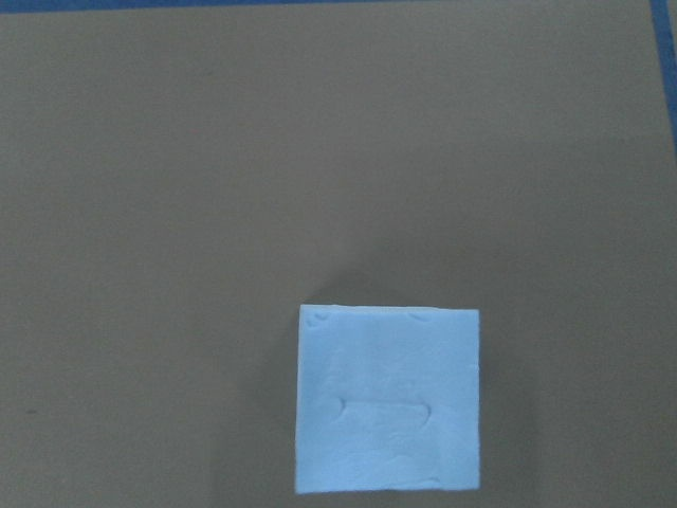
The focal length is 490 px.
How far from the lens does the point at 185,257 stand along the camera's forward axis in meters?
0.222

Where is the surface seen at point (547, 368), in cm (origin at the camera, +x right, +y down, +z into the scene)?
(9.9, 5.3, 23.2)

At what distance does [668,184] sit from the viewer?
0.246 m

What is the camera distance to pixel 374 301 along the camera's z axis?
22.8 cm

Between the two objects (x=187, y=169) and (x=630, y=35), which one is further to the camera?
(x=630, y=35)

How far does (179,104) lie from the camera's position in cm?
22.7

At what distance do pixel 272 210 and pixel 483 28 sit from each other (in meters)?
0.140

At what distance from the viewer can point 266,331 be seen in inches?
8.76

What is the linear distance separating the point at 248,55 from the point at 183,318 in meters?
0.126

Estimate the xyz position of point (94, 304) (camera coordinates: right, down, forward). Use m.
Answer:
(-0.107, 0.021, 0.216)

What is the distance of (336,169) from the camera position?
0.232 m

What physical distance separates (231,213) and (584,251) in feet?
0.559

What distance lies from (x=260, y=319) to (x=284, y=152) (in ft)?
0.256

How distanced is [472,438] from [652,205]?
158 millimetres

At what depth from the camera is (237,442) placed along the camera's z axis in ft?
0.712

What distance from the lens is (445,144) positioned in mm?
238

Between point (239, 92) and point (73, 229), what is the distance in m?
0.097

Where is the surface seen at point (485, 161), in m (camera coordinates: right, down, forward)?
(0.071, -0.046, 0.239)

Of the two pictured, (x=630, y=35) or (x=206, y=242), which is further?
(x=630, y=35)

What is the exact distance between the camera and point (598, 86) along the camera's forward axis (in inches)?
9.74
